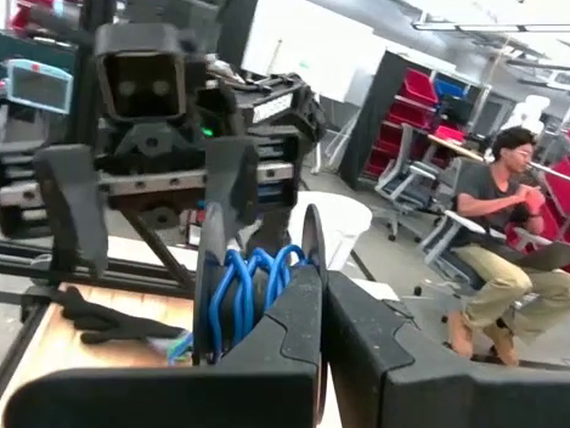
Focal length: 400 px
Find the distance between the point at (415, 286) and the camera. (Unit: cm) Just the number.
297.2

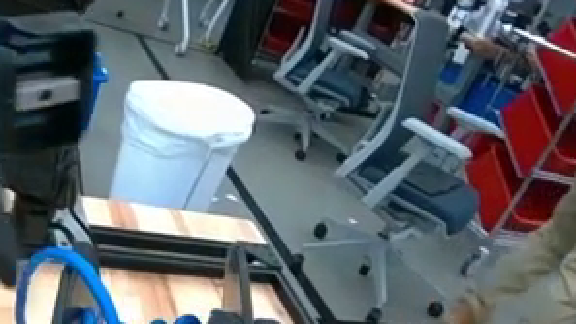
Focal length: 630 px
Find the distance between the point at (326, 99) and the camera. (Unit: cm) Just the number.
391.3

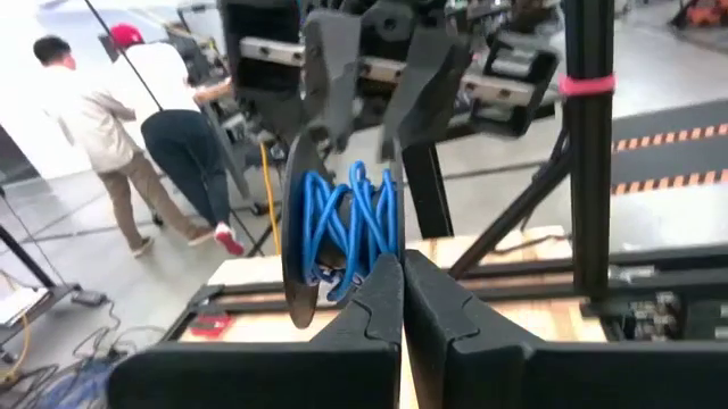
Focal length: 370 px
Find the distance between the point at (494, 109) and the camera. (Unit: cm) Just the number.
23.0

